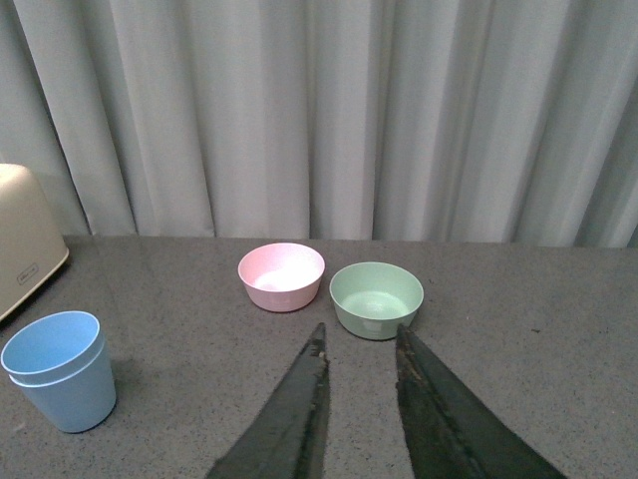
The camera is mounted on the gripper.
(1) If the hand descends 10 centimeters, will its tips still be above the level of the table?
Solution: Yes.
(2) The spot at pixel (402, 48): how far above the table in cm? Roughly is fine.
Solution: 31 centimeters.
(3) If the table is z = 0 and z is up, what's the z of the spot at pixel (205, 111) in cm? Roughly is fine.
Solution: 23 centimeters.
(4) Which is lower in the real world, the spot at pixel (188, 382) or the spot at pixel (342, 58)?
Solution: The spot at pixel (188, 382).
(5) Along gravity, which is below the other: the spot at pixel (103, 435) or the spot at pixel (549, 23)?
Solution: The spot at pixel (103, 435).
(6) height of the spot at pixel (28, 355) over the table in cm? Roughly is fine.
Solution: 8 centimeters.
